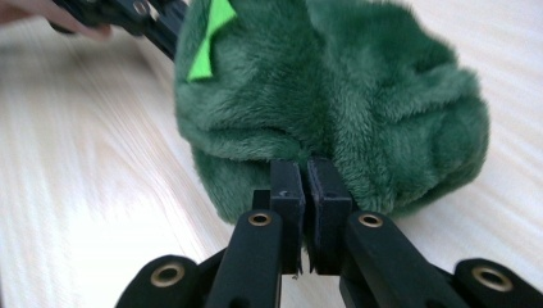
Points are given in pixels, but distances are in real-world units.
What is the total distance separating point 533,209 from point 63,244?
9.64 inches

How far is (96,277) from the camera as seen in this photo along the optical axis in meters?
0.14

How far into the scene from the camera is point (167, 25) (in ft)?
0.49

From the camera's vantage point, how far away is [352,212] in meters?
0.07

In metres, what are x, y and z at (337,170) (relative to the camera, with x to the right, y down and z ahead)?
(0.022, 0.005, 0.093)

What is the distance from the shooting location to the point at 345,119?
9.9cm

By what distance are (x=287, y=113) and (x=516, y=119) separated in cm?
16.0

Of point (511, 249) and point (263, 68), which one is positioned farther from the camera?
point (511, 249)

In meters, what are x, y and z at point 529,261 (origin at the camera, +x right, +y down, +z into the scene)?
(0.117, 0.048, 0.125)

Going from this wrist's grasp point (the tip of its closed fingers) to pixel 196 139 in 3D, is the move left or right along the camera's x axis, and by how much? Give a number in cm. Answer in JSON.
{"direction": "left", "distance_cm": 3.5}

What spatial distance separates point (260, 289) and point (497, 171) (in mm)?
161

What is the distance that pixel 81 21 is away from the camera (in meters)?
0.14

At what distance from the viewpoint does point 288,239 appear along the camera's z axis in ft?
0.24

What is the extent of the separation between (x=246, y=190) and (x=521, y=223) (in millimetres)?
136

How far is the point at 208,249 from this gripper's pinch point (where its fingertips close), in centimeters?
6.5

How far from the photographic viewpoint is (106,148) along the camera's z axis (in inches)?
7.26

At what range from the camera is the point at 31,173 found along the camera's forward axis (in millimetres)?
180

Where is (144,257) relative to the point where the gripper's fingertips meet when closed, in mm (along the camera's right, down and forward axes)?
(-74, 47, 30)

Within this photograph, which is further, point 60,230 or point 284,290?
point 60,230

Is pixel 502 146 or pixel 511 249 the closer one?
pixel 511 249

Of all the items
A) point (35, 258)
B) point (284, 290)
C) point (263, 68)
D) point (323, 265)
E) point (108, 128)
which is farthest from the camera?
point (108, 128)

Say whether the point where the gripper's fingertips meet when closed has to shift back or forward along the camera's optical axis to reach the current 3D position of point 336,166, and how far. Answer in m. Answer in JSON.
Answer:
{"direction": "back", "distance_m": 0.020}

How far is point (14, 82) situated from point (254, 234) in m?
0.28

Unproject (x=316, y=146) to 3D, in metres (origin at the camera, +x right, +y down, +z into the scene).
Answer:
(0.016, -0.002, 0.096)

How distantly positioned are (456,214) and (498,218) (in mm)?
19

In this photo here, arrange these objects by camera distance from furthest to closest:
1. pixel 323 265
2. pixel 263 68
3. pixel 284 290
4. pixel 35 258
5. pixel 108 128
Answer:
pixel 108 128, pixel 35 258, pixel 284 290, pixel 263 68, pixel 323 265

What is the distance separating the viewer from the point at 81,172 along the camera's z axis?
0.18 meters
